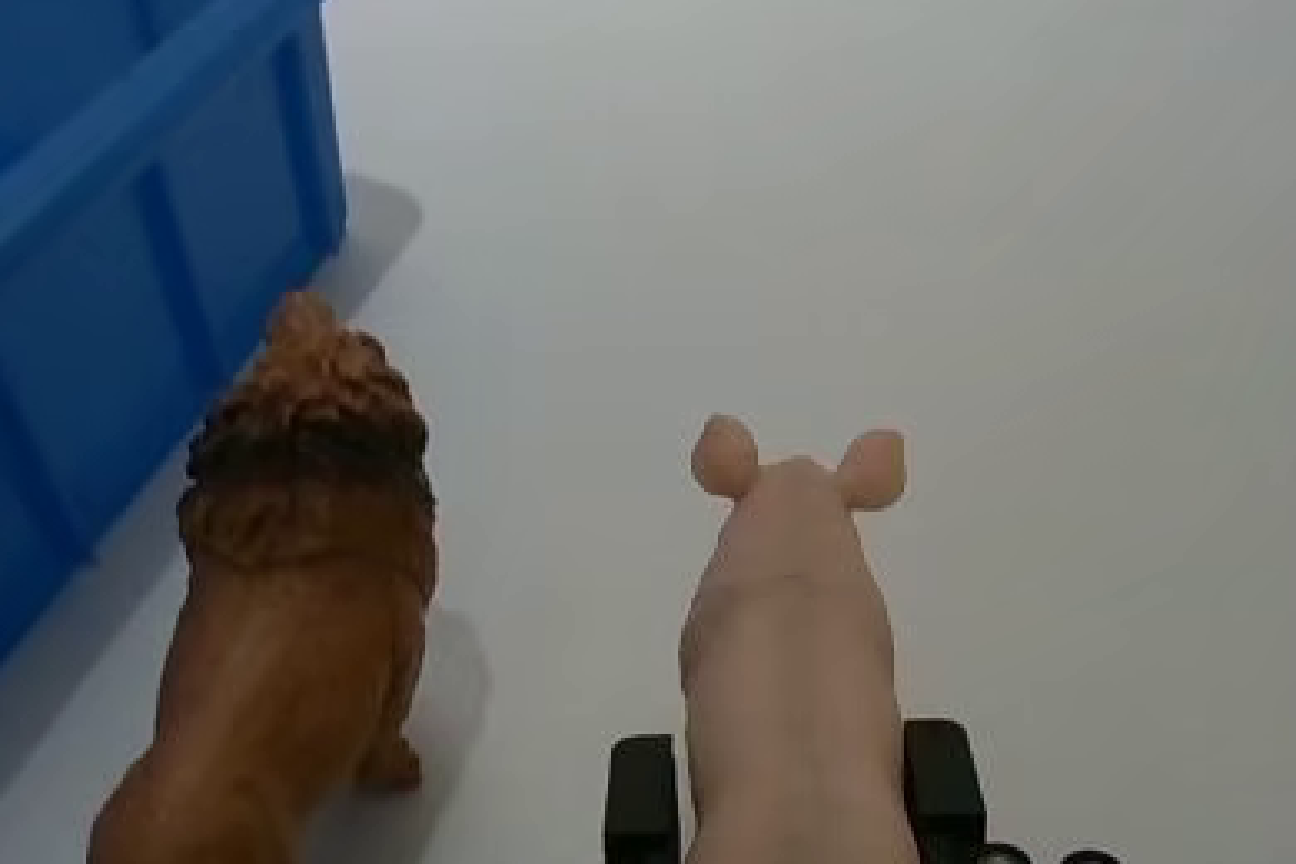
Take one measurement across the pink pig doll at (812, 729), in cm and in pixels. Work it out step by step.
Real size ≈ 2.6 cm
Edge pixels: (686, 729), (898, 729)
Apparent size = 898 - 686 = 212 px
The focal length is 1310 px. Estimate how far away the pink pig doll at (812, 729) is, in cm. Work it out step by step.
Depth = focal length * real size / apparent size = 1310 * 2.6 / 212 = 16.1 cm
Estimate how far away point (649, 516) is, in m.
0.252
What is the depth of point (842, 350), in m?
0.292
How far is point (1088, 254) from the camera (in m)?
0.326
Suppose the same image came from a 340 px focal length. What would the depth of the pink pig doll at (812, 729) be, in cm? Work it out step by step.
Depth = focal length * real size / apparent size = 340 * 2.6 / 212 = 4.2 cm
